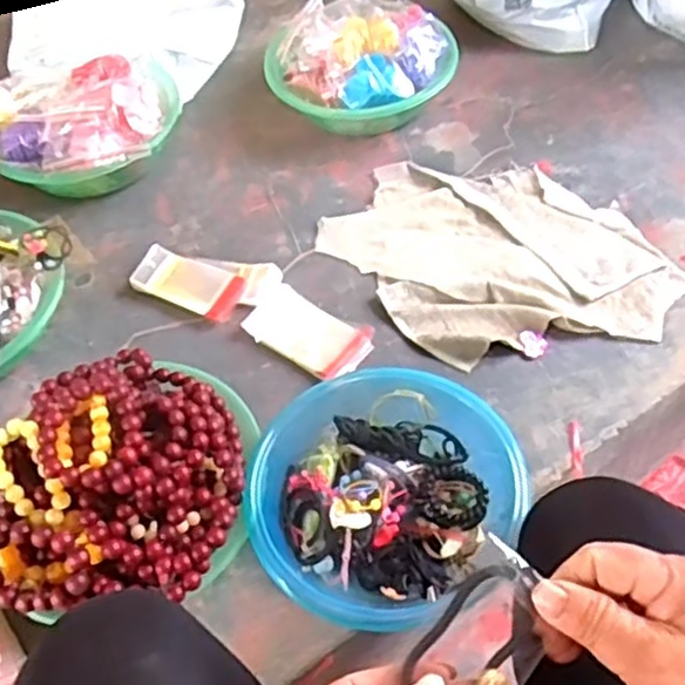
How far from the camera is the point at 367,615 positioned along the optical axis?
602mm

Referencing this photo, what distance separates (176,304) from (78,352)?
11.4cm

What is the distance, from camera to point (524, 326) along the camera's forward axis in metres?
0.823

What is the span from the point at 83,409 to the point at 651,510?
43.3 cm

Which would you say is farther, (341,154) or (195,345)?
(341,154)

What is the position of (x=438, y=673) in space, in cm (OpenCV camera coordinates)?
(4.1, 14.2, 34.2)

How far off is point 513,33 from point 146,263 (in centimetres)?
61.9

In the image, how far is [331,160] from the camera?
1.015 meters

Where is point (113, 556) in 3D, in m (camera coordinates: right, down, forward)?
(-0.171, 0.160, 0.600)

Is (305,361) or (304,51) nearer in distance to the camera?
(305,361)

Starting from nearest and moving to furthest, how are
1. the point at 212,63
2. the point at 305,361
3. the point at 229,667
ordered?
the point at 229,667 < the point at 305,361 < the point at 212,63

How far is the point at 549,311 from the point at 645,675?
544 mm

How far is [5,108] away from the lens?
37.33 inches

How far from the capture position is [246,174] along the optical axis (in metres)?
1.006

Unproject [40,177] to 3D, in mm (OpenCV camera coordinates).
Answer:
(-353, -193, 943)

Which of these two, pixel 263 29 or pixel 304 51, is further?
pixel 263 29

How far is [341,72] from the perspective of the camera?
968mm

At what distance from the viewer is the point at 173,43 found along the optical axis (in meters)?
1.155

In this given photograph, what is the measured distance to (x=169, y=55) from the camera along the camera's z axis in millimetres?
1139

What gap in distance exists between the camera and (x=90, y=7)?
1.172m

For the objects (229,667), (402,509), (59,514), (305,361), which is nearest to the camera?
(229,667)

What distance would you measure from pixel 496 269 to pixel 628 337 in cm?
15.5
